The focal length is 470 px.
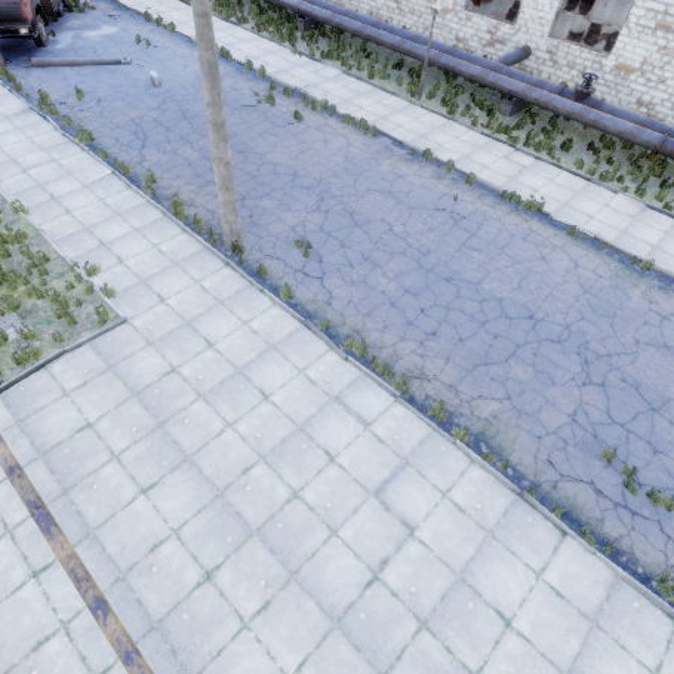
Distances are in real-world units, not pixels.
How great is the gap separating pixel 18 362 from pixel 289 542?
23.5 ft

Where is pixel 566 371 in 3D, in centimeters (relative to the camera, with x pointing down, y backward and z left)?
(80, -1123, -541)

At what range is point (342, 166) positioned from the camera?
16528 millimetres

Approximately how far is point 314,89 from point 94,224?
11.8 meters

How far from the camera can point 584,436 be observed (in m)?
10.0

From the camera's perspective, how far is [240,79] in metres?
20.7

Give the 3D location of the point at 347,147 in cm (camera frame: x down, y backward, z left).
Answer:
(-700, -1741, -38)

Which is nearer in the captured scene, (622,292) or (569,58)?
(622,292)

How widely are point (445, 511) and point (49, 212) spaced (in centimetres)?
1363

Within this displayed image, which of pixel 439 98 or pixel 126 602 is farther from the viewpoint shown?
pixel 439 98

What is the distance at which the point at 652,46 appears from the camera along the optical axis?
1875 centimetres

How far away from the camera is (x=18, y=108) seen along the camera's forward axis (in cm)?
1782

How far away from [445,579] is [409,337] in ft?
17.8

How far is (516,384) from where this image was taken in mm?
10890

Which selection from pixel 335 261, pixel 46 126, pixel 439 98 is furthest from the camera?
pixel 439 98

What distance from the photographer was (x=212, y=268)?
12804mm

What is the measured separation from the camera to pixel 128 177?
15.4 metres

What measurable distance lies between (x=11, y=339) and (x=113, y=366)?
8.56 feet

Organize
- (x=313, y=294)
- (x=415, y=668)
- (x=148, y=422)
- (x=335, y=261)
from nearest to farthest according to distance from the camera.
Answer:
(x=415, y=668)
(x=148, y=422)
(x=313, y=294)
(x=335, y=261)

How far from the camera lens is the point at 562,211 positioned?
50.9 feet

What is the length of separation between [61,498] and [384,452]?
20.0 feet

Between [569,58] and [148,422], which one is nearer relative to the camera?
[148,422]

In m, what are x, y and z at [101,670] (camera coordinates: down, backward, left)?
(4.95, -7.08, 3.50)
